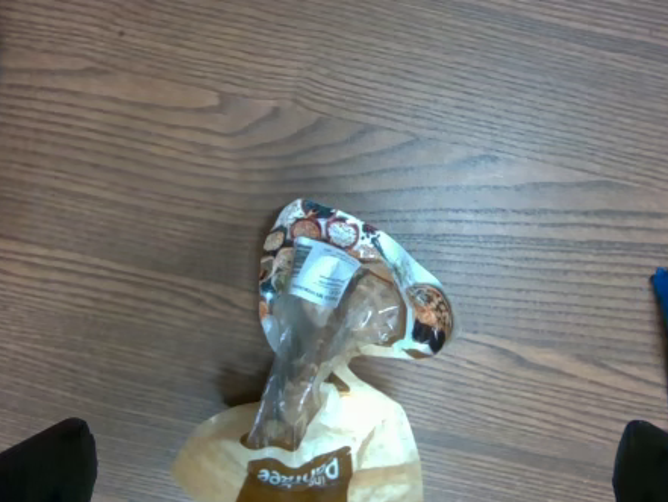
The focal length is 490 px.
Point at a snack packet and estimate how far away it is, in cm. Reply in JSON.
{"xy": [296, 464], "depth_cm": 28.9}
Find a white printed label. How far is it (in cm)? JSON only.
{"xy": [323, 270], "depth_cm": 29.0}
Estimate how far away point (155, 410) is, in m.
0.337
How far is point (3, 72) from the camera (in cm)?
31.7
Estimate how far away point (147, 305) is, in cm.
33.0
